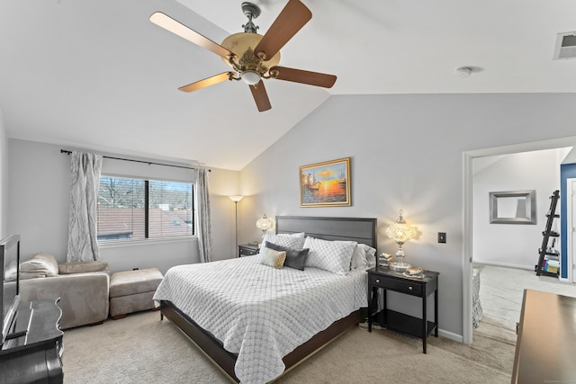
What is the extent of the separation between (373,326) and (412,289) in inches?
30.6

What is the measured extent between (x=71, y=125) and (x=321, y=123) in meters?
3.54

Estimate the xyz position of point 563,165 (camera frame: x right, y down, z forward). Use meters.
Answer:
(5.15, -0.50, 4.84)

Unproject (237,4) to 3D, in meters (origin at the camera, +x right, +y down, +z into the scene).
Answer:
(-0.36, -1.35, 1.86)

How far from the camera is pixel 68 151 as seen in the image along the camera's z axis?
3879 millimetres

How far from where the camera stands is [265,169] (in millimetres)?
5266

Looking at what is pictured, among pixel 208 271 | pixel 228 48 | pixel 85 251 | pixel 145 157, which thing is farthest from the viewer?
pixel 145 157

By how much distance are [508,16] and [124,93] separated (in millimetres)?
3520

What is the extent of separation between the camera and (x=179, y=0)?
203 centimetres

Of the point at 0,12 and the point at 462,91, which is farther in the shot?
the point at 462,91

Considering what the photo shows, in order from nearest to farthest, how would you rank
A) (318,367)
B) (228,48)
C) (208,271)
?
(228,48), (318,367), (208,271)

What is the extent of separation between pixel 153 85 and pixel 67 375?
2951 millimetres

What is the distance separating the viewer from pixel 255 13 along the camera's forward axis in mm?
1912

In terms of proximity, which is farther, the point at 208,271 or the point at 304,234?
the point at 304,234

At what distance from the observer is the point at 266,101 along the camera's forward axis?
2.40 m

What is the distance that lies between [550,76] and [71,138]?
211 inches

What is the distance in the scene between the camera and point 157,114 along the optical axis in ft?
11.7

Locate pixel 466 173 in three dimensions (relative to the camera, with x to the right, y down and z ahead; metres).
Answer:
(1.91, -0.20, 2.76)

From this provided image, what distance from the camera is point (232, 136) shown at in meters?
4.54

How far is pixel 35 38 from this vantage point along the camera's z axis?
221 centimetres

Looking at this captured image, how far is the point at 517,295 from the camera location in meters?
4.04

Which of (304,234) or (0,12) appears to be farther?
(304,234)

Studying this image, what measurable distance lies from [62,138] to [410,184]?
484 cm
